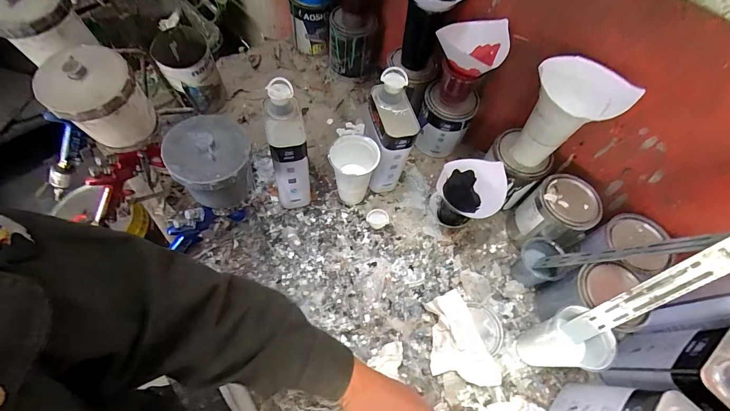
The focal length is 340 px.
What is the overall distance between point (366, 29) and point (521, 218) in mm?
489

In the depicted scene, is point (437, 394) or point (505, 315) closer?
point (437, 394)

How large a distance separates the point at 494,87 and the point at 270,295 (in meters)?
0.540

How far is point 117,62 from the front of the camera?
413mm

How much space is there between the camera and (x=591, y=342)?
49.8 centimetres

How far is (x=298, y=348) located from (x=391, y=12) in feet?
1.963

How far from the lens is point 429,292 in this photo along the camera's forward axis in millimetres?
606

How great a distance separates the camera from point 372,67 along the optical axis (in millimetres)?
789

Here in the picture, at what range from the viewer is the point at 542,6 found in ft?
1.659

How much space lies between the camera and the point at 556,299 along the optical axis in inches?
22.86

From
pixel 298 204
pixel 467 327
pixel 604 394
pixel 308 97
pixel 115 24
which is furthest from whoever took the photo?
pixel 115 24

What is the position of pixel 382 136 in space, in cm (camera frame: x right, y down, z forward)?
(2.9, -11.5, 56.4)

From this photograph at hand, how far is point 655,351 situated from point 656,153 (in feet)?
0.952

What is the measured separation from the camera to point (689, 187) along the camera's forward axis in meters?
0.493

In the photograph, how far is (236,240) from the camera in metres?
0.615

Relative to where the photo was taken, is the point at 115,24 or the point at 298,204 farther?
the point at 115,24

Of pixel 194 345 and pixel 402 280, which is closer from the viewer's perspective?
pixel 194 345

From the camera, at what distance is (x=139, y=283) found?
31.4 centimetres

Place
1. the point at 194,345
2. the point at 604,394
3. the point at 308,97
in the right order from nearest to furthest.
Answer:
the point at 194,345 < the point at 604,394 < the point at 308,97

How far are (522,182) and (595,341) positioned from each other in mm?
266

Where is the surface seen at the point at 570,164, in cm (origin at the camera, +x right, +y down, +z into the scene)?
(37.3, -7.5, 61.5)

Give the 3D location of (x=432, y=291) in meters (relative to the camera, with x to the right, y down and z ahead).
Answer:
(0.122, 0.155, 0.607)

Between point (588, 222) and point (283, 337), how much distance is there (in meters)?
0.503
